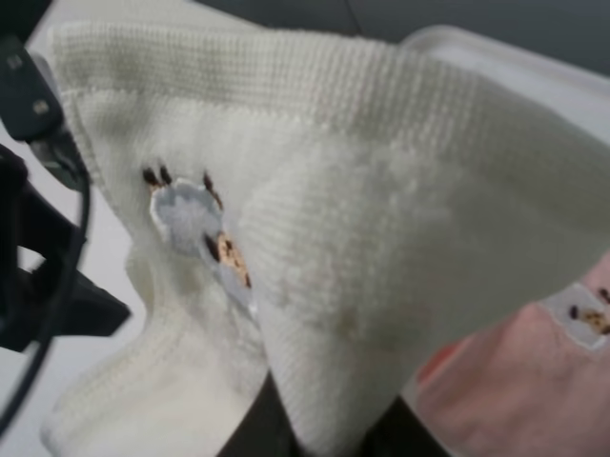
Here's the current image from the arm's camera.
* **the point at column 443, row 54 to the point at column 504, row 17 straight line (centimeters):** 5
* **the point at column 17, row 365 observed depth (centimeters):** 48
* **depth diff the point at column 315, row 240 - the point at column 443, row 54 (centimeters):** -33
